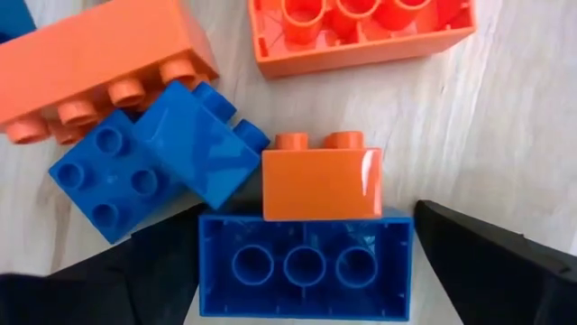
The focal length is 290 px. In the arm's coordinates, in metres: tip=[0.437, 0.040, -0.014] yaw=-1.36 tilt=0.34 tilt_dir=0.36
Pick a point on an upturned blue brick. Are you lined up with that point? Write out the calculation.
Upturned blue brick: pixel (306, 267)
Where the gripper would land: (319, 213)
Offset right in the image ≈ -0.004 m
Offset up in the image ≈ -0.011 m
Image right, in the arm's axes = (cos(yaw), sin(yaw)) = (cos(-1.36), sin(-1.36)) = (0.209, -0.978)
Image up, in the arm's axes = (-sin(yaw), cos(yaw)) = (0.978, 0.209)
Move = offset right × image right + offset up × image up = -0.004 × (0.209, -0.978) + (-0.011) × (0.978, 0.209) = (-0.012, 0.002) m
New position = tip + move = (0.437, 0.040) + (-0.012, 0.002) = (0.425, 0.042) m
Distance to move = √((-0.012)² + 0.002²) = 0.012 m
Lined up (within 0.02 m)? 0.012 < 0.02, so yes
